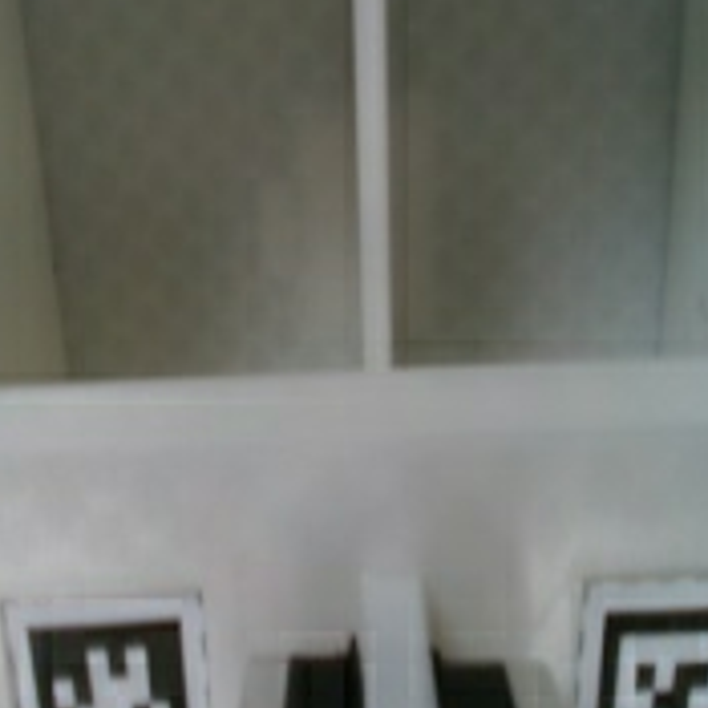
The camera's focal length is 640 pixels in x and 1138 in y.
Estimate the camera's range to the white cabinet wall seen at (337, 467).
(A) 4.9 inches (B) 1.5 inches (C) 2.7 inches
C
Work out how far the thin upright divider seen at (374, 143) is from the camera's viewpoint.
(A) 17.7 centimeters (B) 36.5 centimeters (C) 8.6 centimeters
C
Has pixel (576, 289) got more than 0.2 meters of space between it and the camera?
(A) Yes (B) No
B
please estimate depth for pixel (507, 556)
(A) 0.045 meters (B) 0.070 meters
B
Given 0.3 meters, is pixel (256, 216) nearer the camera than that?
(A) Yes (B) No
A
